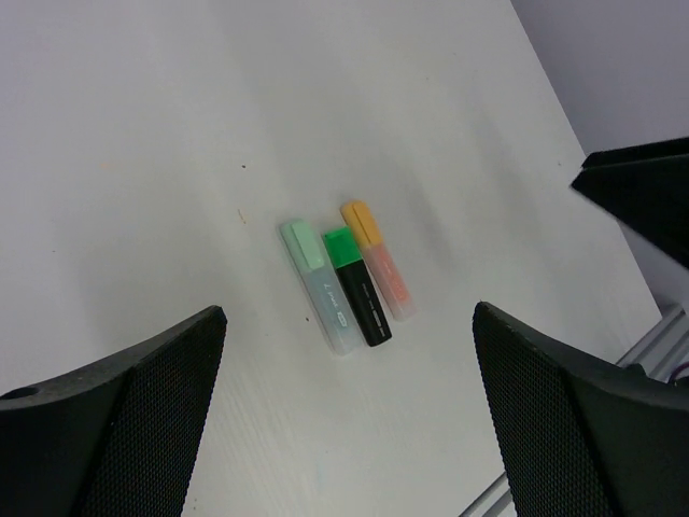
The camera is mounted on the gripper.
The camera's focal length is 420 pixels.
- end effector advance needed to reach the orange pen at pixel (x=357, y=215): 19.5 cm
